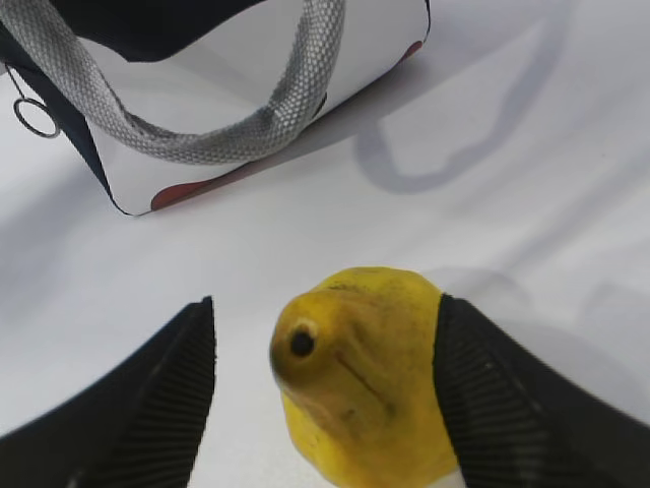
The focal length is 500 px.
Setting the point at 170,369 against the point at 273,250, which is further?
the point at 273,250

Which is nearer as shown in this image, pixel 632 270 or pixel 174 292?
pixel 632 270

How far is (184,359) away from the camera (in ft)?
0.316

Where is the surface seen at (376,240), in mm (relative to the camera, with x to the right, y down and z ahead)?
(26, 8, 262)

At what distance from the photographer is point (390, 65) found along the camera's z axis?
13.38 inches

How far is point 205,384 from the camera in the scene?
111 mm

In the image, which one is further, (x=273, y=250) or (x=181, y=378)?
(x=273, y=250)

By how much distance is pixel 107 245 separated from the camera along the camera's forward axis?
0.325m

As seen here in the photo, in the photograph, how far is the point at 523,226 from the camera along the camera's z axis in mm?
240

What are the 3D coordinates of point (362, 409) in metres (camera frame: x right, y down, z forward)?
(0.010, 0.051, 0.139)

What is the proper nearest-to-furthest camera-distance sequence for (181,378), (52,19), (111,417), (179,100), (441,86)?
1. (111,417)
2. (181,378)
3. (52,19)
4. (179,100)
5. (441,86)

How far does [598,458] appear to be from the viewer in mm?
61

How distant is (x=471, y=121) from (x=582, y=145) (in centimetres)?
6.5

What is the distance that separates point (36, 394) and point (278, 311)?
5.25 inches

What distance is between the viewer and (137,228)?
33.0cm

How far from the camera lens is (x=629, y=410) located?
174mm

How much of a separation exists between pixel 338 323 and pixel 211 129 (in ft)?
0.571

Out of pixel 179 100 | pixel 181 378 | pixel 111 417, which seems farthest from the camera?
pixel 179 100

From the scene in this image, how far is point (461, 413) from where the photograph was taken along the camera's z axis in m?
0.101

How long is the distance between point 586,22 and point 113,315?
0.345 metres

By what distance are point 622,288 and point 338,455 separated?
0.137 m

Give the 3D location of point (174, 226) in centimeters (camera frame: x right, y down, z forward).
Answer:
(-9.8, 0.1, 32.0)

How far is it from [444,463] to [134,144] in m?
0.142
